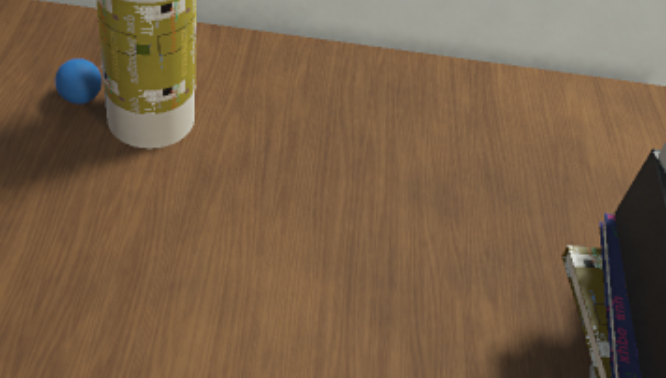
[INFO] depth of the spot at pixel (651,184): 0.50 meters.
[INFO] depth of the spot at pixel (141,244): 0.60 meters.
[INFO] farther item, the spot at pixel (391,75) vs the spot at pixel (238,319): The spot at pixel (391,75).
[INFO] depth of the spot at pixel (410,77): 0.77 meters.
